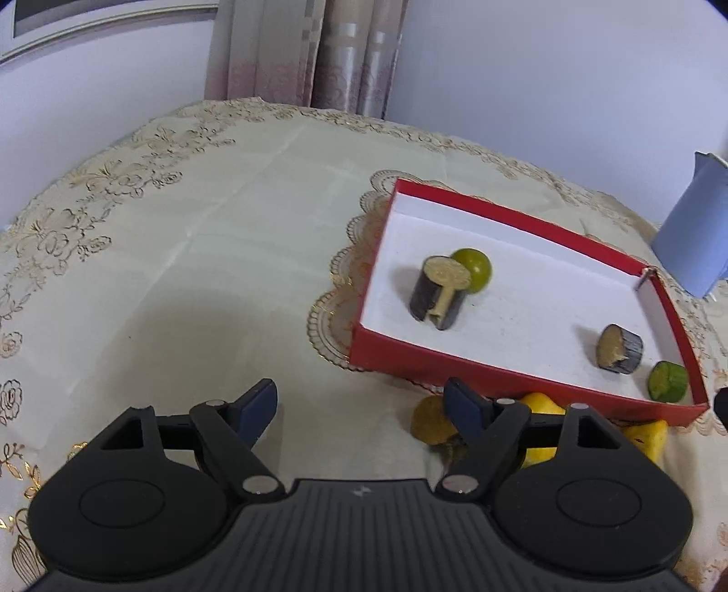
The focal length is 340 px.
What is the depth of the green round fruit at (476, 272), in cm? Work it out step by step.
Actual size: about 3.1 cm
Endpoints: (464, 248), (484, 287)
Apparent size = sqrt((484 - 464)^2 + (287 - 248)^2) = 44 px
Depth = focal length * actual size / apparent size = 340 * 3.1 / 44 = 24.0 cm
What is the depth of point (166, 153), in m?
0.352
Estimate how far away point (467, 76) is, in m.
0.931
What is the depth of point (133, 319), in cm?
18.5
